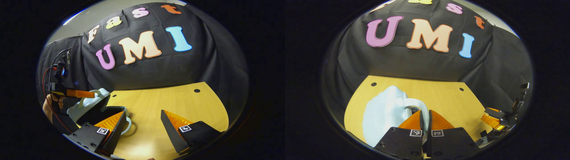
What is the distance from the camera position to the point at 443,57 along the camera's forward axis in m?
0.57

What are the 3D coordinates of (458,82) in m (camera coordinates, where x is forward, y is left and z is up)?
(0.809, -0.389, -0.019)

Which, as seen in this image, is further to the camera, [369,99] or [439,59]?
[439,59]

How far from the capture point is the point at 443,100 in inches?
20.24

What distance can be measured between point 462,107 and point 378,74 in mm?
814

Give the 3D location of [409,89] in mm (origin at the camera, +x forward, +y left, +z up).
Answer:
(555, 142, -73)

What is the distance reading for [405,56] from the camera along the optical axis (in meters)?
0.50

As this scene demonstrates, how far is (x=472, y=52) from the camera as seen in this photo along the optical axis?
58.0 centimetres

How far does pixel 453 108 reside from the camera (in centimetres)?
45.5

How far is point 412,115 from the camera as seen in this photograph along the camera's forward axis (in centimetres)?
10.6

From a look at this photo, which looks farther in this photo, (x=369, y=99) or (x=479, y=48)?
(x=479, y=48)

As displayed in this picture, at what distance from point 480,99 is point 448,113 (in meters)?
0.79

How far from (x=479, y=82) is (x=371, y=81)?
119.7 centimetres

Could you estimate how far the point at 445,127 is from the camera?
7.4cm

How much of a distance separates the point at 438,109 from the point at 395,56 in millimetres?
537

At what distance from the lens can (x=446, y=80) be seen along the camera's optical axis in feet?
2.54

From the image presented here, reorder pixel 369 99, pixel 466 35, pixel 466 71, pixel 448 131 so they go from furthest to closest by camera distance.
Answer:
pixel 466 71
pixel 466 35
pixel 369 99
pixel 448 131

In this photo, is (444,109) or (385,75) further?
(385,75)

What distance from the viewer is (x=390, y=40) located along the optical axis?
0.38 metres

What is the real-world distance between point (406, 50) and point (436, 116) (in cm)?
52.0

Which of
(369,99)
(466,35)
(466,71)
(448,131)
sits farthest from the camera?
(466,71)

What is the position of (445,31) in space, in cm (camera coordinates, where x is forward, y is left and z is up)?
(41.3, -14.3, 44.1)

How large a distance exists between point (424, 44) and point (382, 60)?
36.1cm
